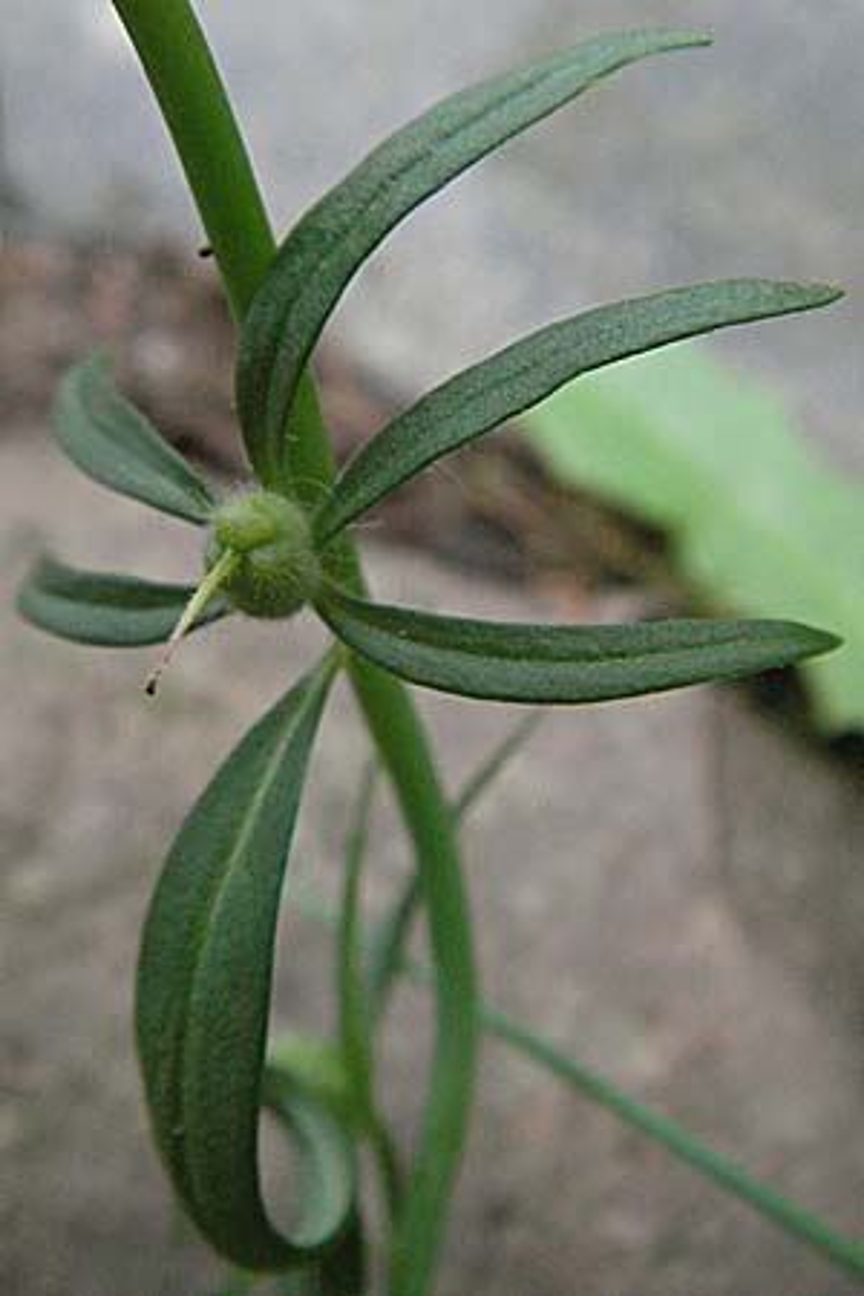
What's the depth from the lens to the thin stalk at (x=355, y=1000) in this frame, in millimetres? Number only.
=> 141
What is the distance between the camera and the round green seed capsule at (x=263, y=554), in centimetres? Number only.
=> 11.2
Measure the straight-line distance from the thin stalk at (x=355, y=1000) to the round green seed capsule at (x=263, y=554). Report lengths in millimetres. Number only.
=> 34
